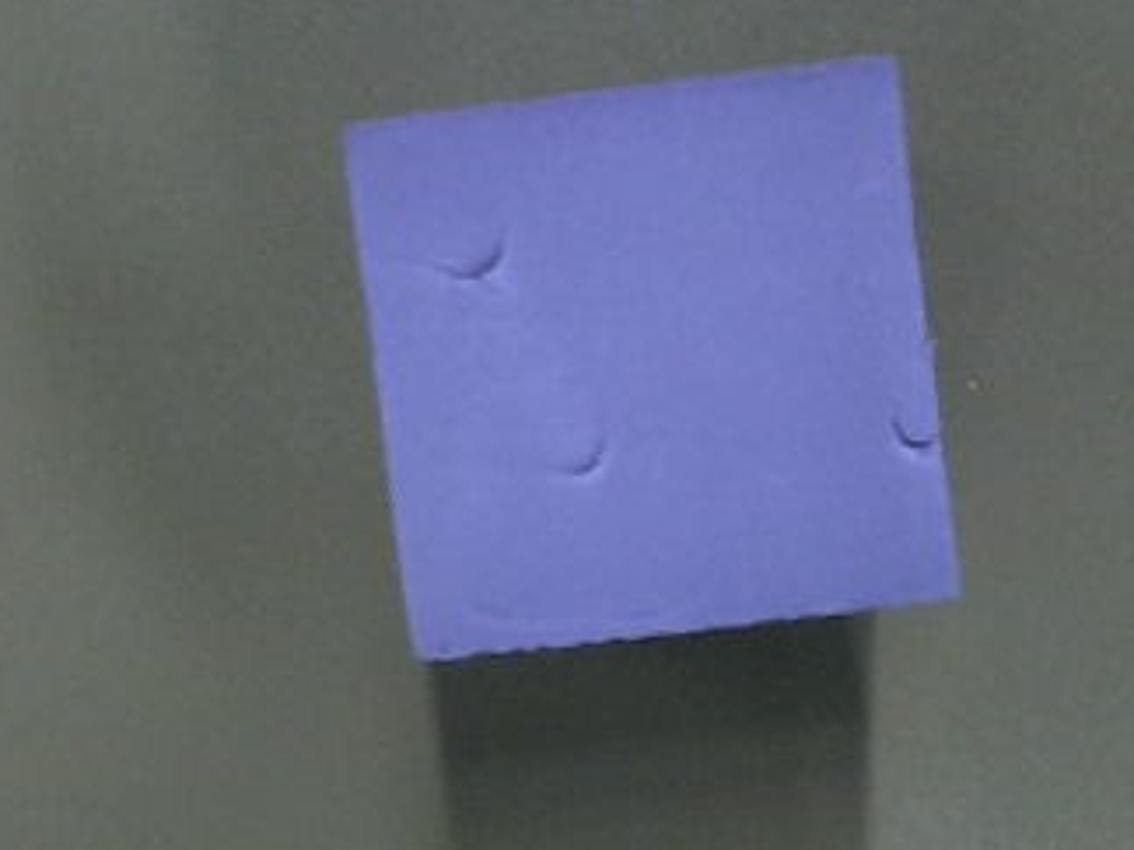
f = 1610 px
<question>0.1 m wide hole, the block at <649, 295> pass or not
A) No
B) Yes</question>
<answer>B</answer>
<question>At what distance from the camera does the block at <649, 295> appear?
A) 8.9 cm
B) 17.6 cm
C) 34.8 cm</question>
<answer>B</answer>
